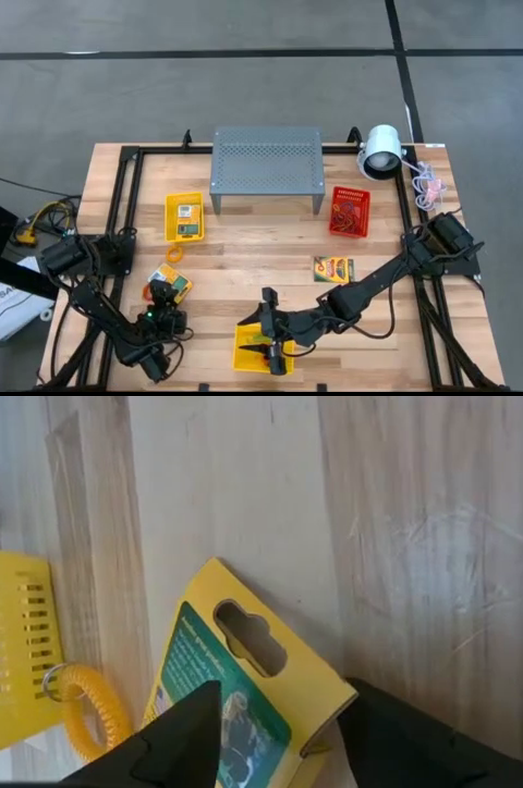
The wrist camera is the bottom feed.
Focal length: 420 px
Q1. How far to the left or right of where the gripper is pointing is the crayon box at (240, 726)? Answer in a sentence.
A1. The side-to-side move that centers the gripper on the crayon box at (240, 726) is 12 millimeters to the left.

